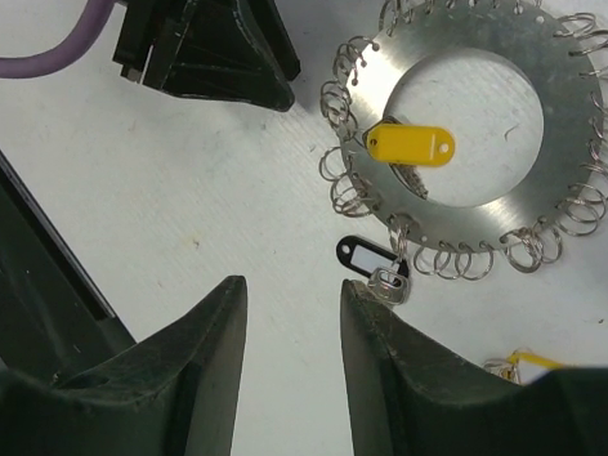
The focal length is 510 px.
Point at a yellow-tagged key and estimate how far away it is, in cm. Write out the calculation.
Pixel: (401, 144)
Endpoints: (366, 141), (453, 148)
Span in the image = sqrt((453 - 366)**2 + (148 - 141)**2) = 87 px
Physical span ~ 5.0 cm
Depth = focal length * physical span / span in the image = 510 * 5.0 / 87 = 29.3 cm
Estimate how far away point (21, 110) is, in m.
0.435
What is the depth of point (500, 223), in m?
0.281
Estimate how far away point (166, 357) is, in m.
0.086
